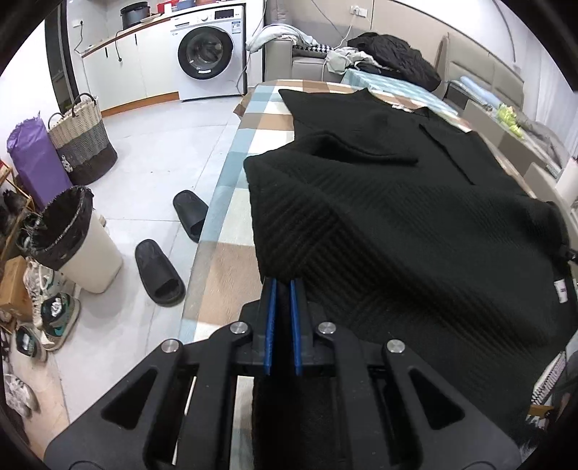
### From where this photo was taken, how far away is the checked cloth located at (231, 174)?
Approximately 246 mm

### The checked cloth located at (231, 174) is how far from the washing machine located at (207, 54)?
Approximately 2264 mm

### which one is more distant the washing machine located at (207, 54) or point (395, 275)
The washing machine located at (207, 54)

